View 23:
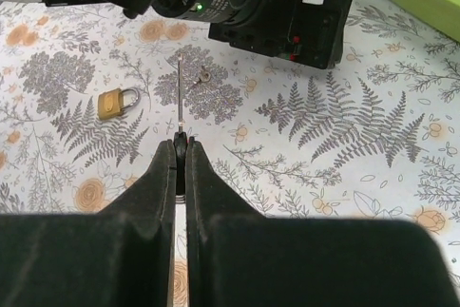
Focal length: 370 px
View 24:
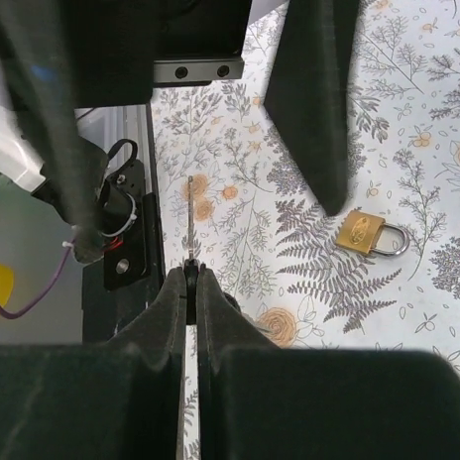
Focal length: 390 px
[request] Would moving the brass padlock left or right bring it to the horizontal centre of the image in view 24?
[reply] Left.
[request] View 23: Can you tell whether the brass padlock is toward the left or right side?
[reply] Left.
